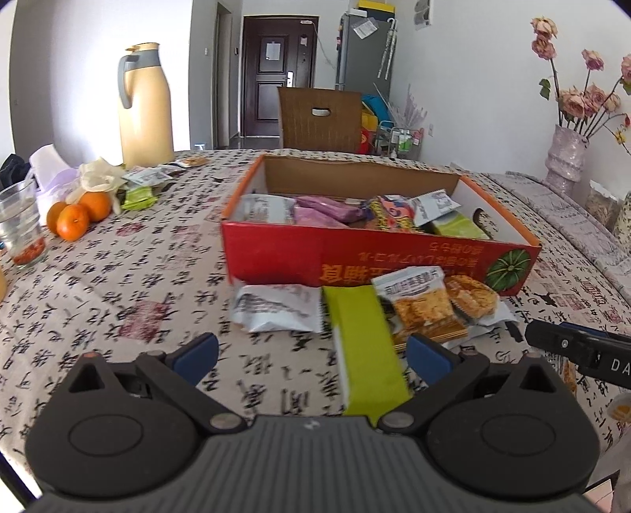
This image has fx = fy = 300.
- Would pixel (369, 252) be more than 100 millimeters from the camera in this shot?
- Yes
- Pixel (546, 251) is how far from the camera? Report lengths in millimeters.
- It's roughly 389 millimeters from the lens.
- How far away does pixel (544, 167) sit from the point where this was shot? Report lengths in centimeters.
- Close to 81.5 centimeters.
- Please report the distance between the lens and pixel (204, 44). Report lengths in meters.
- It's about 2.312 meters away.
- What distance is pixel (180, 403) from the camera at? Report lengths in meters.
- I'd estimate 0.062 meters.
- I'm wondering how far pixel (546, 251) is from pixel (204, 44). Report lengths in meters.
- Just about 3.352 meters.
